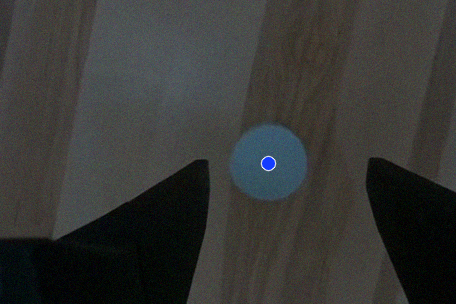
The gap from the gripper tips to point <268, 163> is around 15 millimeters.
